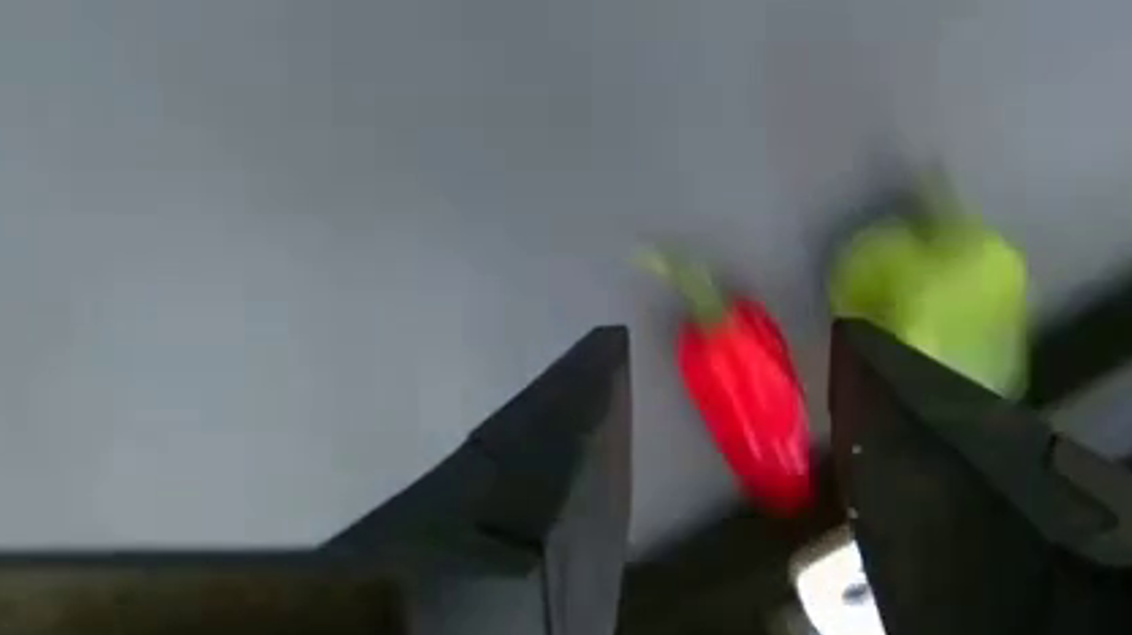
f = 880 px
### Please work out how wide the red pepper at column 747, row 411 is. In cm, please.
1.8 centimetres.

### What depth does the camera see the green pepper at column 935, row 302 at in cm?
13.3 centimetres.

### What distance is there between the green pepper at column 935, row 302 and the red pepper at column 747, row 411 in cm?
3.6 centimetres.

